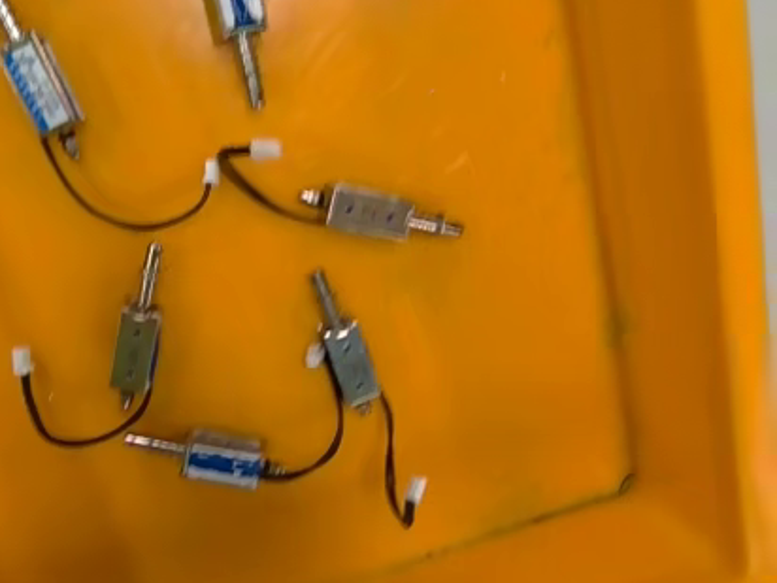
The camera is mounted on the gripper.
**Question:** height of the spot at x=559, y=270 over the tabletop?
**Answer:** Its height is 0.000 m.

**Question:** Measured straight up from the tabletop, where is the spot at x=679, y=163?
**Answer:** It's 0.049 m up.

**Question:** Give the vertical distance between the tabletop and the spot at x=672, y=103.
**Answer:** Its height is 0.049 m.

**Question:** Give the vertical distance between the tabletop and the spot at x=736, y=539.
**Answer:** It's 0.057 m up.

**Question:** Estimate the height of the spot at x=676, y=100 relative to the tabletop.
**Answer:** Its height is 0.050 m.

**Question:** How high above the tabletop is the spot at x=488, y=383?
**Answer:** It's 0.000 m up.

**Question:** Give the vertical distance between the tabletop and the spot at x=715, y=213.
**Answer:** It's 0.062 m up.

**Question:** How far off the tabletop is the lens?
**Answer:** The camera is at 0.266 m.

